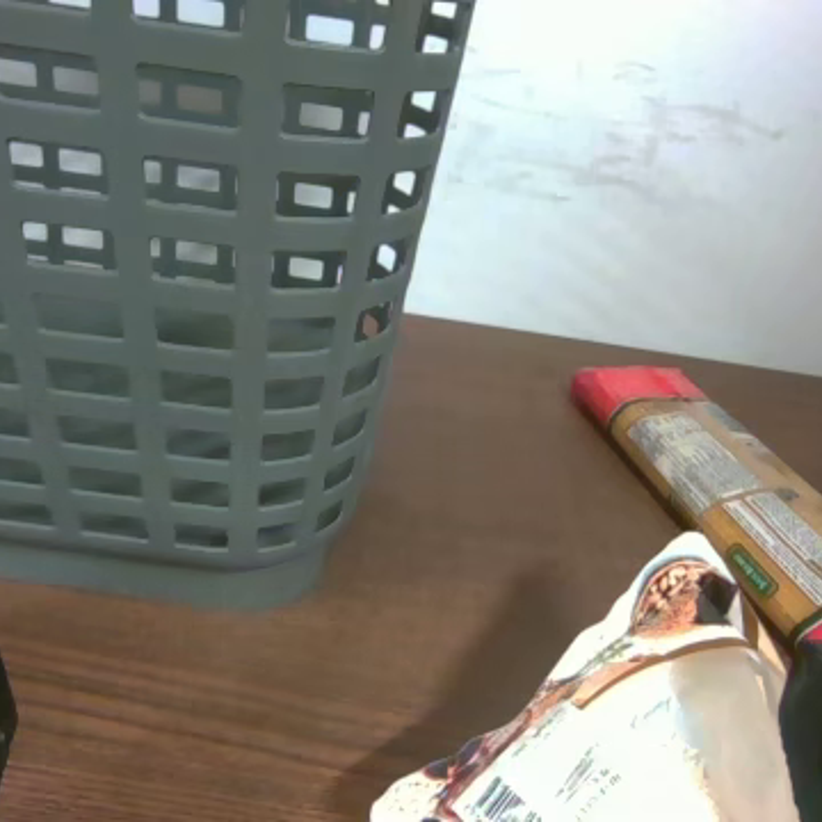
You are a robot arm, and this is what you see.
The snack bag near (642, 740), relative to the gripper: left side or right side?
right
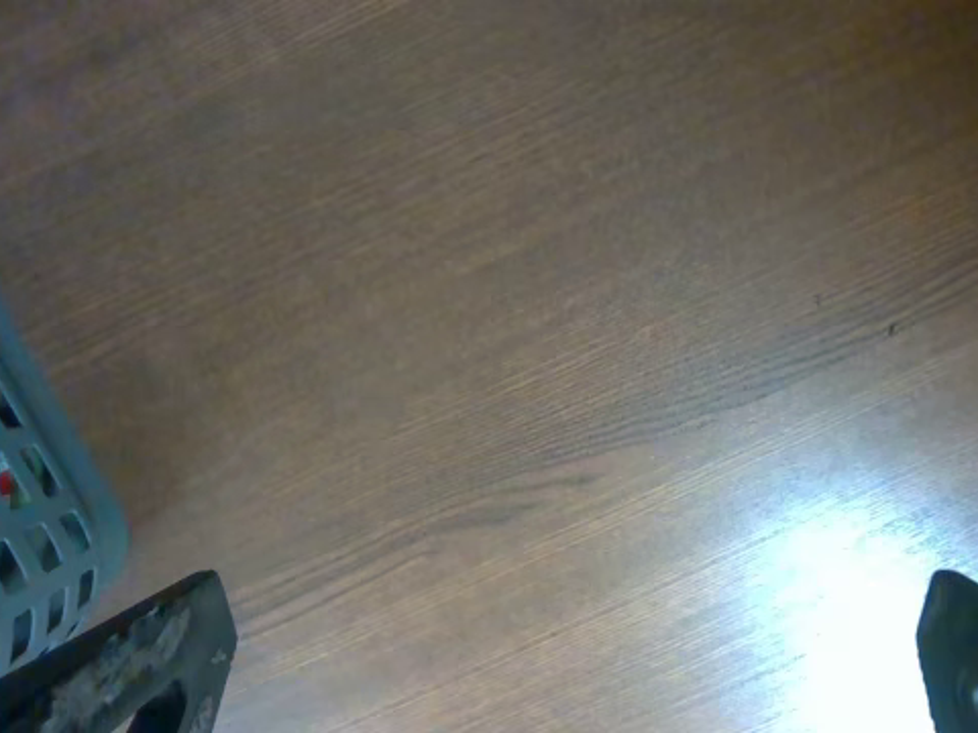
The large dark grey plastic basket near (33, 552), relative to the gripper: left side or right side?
left
